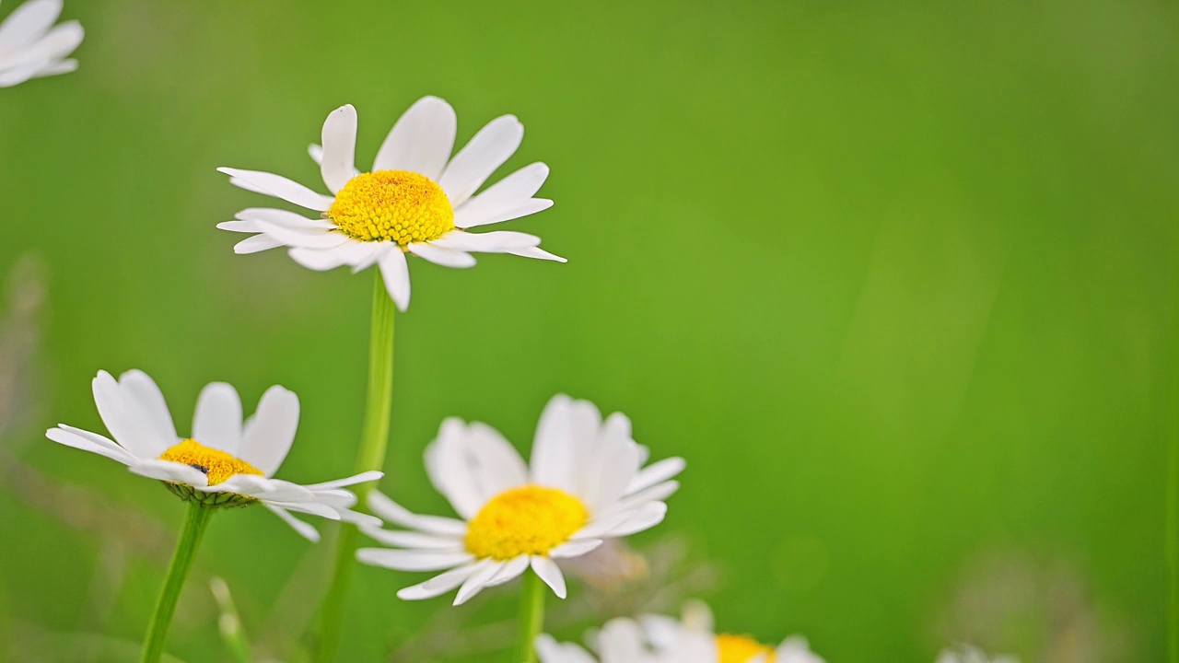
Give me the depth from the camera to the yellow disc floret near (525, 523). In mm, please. ~201 millimeters
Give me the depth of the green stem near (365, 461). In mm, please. ~198 millimeters
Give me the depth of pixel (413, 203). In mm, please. ~193 millimeters
